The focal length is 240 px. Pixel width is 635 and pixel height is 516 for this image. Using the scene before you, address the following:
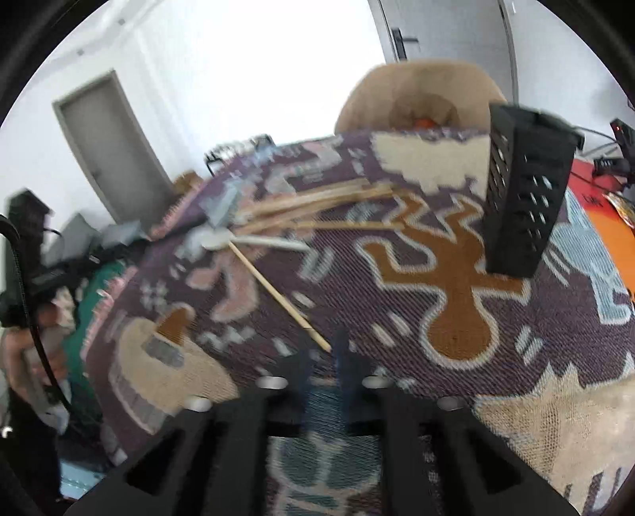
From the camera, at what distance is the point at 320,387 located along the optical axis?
14.5 cm

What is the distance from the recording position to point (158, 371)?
183 millimetres

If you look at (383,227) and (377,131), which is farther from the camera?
(377,131)

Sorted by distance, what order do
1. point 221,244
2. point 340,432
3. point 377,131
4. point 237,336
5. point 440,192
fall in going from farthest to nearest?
point 377,131 → point 221,244 → point 440,192 → point 237,336 → point 340,432

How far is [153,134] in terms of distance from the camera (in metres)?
1.87

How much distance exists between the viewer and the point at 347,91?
1300 mm

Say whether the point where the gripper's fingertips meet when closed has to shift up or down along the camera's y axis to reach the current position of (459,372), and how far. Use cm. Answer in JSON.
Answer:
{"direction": "down", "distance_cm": 2.5}

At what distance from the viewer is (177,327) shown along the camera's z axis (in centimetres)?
21.5

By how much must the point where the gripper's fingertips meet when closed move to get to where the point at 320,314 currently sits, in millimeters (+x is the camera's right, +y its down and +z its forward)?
(-2, -5, 56)

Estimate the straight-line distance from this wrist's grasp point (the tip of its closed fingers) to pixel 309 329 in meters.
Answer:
0.05

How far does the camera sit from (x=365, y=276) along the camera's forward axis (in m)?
0.20

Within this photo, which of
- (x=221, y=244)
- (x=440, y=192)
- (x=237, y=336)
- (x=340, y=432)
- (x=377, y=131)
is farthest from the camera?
(x=377, y=131)

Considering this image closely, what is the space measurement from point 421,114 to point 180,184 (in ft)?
8.51

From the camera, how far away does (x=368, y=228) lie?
9.26 inches

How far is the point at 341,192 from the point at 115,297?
0.40 meters

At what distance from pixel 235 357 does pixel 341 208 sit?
0.19m

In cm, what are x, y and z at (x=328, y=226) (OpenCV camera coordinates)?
(0.8, -4.9, 25.5)

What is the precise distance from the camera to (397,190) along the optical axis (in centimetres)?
26.9

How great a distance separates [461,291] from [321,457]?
14.8 centimetres

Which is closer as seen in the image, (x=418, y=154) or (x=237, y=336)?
(x=237, y=336)

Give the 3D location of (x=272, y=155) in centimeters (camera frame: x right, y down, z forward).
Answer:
(-10.8, -26.0, 48.9)

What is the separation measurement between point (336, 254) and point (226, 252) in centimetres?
13.7

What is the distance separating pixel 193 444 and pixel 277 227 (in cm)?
25.8

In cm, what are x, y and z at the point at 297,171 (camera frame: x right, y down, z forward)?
(-3.9, -17.0, 38.1)

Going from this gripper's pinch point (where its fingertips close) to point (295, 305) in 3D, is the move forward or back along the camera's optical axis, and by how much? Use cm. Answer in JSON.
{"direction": "forward", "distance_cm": 6.8}

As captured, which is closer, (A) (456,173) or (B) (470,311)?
(B) (470,311)

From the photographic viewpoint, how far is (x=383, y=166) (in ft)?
1.05
